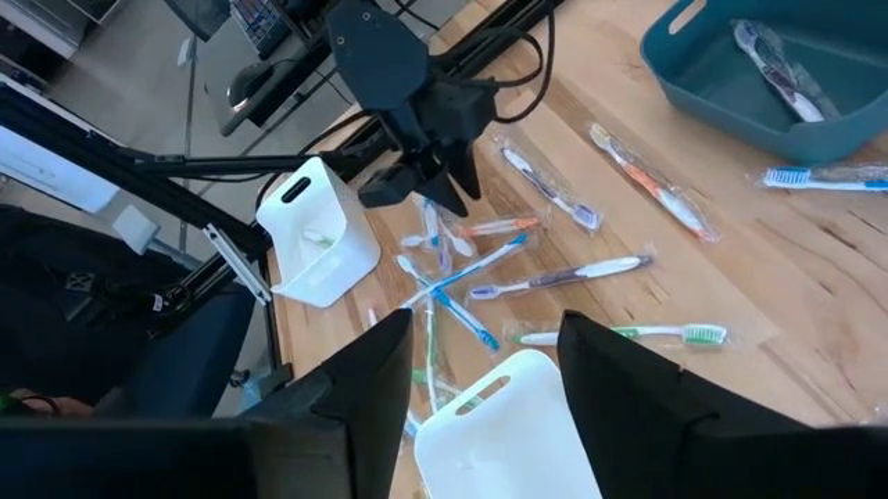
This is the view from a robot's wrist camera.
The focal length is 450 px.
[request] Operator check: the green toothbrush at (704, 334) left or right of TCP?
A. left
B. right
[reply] B. right
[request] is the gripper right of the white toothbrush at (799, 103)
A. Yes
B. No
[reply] B. No
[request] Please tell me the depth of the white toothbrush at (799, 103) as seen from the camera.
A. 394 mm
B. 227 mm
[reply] A. 394 mm
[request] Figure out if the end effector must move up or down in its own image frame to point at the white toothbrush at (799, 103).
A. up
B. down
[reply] A. up
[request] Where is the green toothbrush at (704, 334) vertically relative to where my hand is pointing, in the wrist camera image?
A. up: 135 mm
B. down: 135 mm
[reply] B. down: 135 mm
